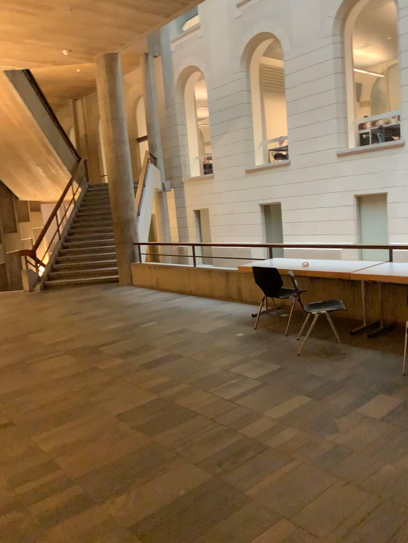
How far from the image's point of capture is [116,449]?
9.88 feet

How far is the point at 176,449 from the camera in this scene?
9.70ft

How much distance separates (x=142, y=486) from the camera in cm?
260

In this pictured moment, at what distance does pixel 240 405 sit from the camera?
3537 mm

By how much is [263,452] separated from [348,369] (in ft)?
5.17

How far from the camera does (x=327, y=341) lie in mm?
4867

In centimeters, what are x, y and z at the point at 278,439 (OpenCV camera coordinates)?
(49, 112, 298)

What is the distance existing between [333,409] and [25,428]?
232 cm

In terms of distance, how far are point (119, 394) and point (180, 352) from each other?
118 centimetres

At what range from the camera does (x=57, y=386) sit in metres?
4.21

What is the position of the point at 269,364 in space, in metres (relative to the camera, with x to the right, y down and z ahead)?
(0.63, 0.92, 4.36)

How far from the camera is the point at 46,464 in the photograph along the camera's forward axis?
289 cm

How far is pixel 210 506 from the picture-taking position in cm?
237

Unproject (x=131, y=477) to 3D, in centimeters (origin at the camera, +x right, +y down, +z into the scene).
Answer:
(-44, 124, 269)

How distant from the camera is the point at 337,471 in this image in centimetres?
258
